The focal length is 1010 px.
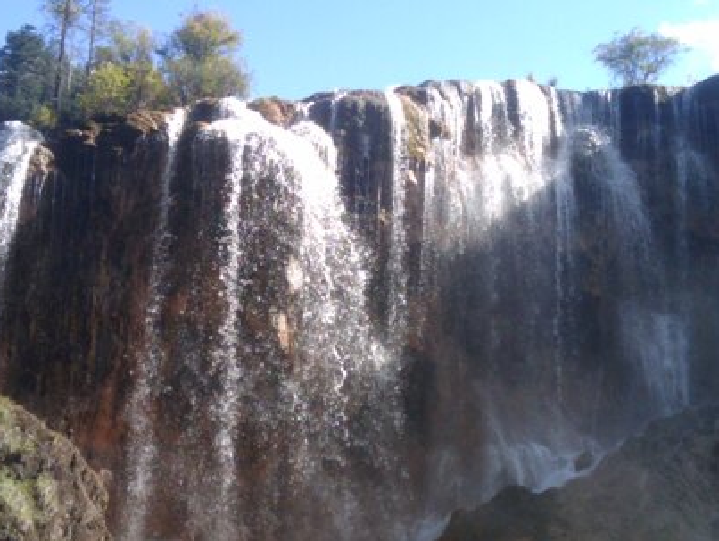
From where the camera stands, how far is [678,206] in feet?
84.3

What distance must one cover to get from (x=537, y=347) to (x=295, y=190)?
6.82 m

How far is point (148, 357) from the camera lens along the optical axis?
20.5 m

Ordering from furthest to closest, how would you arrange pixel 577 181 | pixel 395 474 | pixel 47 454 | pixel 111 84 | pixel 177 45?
pixel 177 45, pixel 111 84, pixel 577 181, pixel 395 474, pixel 47 454

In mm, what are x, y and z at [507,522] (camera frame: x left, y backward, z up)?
(-2470, -16849, -4202)

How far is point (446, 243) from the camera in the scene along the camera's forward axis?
78.4 feet

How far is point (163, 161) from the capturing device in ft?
72.5

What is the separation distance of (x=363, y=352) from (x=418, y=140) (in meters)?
5.98

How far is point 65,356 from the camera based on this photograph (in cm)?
2052

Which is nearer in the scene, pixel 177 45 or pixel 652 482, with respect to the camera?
pixel 652 482

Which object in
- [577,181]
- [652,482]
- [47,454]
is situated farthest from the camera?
[577,181]

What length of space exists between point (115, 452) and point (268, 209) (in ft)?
19.7

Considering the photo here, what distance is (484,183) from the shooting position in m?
24.9

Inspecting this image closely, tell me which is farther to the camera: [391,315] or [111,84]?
[111,84]

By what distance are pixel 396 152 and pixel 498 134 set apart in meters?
3.36

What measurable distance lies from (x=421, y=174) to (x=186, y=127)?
5.72 metres

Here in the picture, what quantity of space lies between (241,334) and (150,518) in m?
4.10

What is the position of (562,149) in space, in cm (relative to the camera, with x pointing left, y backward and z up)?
(-518, -2598, 309)

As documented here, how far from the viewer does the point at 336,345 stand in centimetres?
2146

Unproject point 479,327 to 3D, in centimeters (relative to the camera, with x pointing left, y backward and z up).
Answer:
(-280, -2370, -134)

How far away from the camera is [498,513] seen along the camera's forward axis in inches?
675

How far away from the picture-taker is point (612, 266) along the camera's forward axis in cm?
2483

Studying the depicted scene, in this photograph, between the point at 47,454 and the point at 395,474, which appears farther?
the point at 395,474
